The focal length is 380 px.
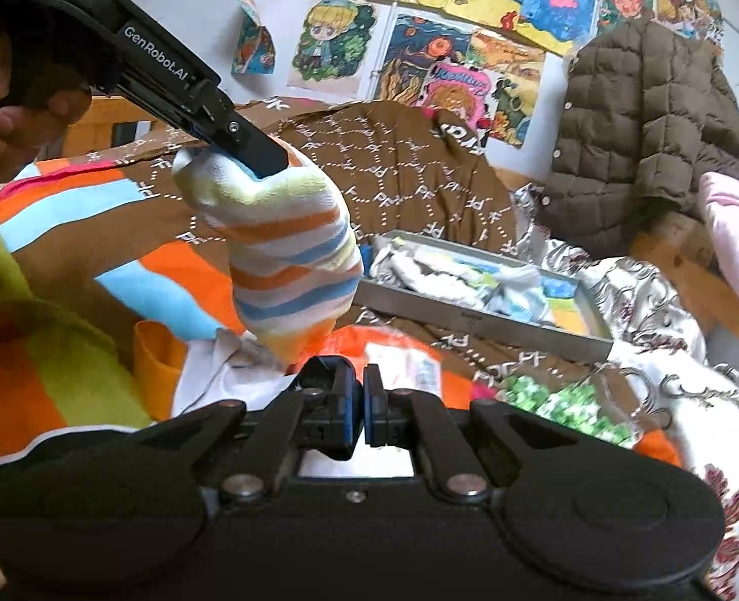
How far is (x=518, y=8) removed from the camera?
40.25 inches

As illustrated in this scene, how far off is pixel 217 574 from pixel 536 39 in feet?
5.166

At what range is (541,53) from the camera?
1.075m

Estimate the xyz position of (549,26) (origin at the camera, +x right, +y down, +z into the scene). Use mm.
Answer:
(687, -1037, 1029)

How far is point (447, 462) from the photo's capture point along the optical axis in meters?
0.064

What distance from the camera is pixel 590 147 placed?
0.834 m

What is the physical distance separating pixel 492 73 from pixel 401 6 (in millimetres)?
424

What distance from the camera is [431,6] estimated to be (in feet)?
3.506

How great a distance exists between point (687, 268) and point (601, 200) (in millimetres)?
329

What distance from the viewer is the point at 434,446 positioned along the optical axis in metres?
0.071

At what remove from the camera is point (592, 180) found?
851 mm

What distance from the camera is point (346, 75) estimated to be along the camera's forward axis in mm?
1199

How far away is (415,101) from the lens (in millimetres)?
1203

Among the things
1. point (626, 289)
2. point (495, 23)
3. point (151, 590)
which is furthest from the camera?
point (495, 23)

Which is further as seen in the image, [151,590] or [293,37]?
[293,37]

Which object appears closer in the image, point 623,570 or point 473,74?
point 623,570

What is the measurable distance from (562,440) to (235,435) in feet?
0.243

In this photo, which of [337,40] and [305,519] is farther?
[337,40]

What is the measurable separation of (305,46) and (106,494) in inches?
59.44

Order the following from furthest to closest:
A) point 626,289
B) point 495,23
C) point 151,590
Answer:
point 495,23 → point 626,289 → point 151,590

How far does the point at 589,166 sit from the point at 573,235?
8.04 inches

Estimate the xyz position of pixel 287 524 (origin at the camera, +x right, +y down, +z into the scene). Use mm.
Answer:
(-12, 33, 48)

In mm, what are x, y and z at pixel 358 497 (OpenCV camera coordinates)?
(-2, 32, 56)
